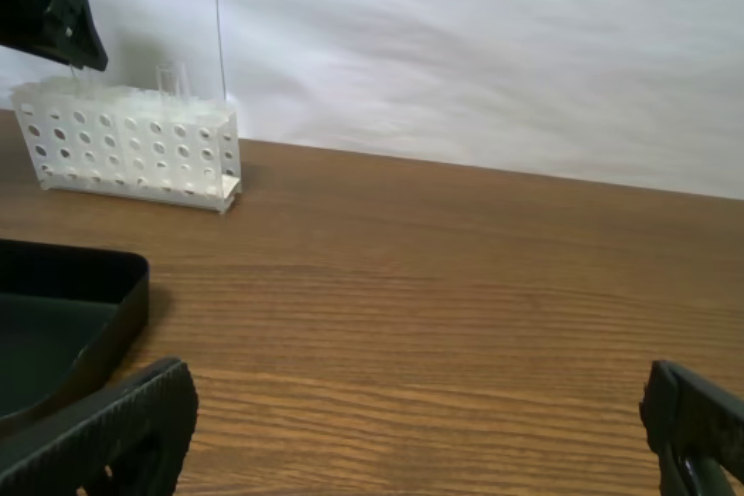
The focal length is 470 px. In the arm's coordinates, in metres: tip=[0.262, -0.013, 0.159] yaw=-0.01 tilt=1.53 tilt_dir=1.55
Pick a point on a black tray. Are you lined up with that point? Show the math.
Black tray: at (55, 296)
Spot straight below the gripper: below the image
Gap right in the image ≈ -0.242 m
Gap up in the image ≈ 0.190 m
Image right, in the arm's axes = (cos(yaw), sin(yaw)) = (cos(-0.01), sin(-0.01)) = (1.000, -0.010)
Image up, in the arm's axes = (-sin(yaw), cos(yaw)) = (0.010, 1.000)
Move = gap right * image right + gap up * image up = -0.242 * (1.000, -0.010) + 0.190 * (0.010, 1.000) = (-0.240, 0.192) m
Target = tip + move = (0.262, -0.013) + (-0.240, 0.192) = (0.022, 0.179) m
Distance to move = sqrt((-0.240)^2 + 0.192^2) = 0.307 m
Lined up (within 0.02 m)? 0.307 >= 0.02, so no
